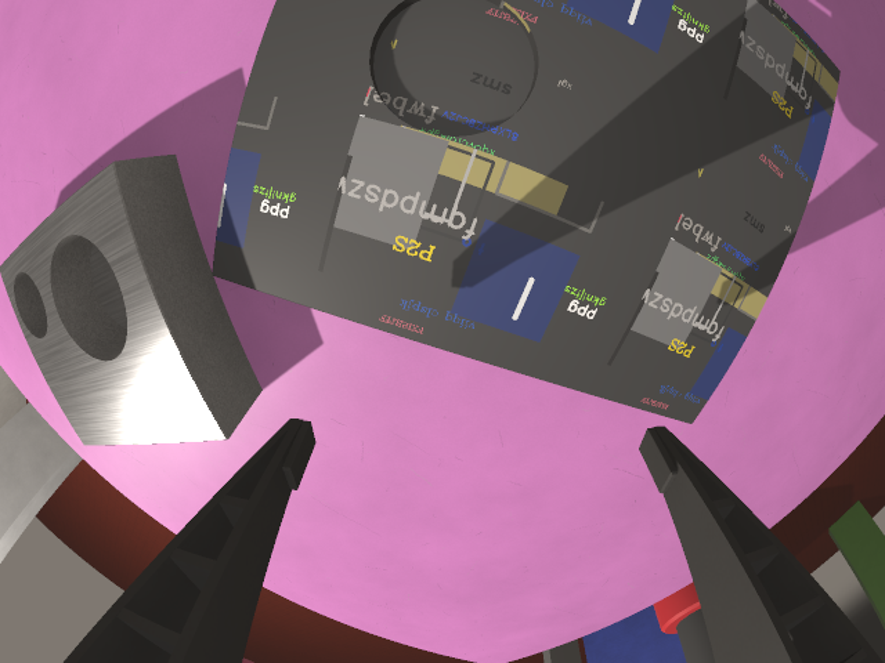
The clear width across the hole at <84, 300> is 4.8 centimetres.
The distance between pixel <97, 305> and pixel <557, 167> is 18.4 centimetres.
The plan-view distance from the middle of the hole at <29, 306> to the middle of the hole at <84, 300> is 5.0 centimetres.
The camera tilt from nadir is 25 deg.
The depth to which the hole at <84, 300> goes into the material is 2.4 centimetres.
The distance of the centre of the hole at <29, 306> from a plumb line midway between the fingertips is 18.9 centimetres.
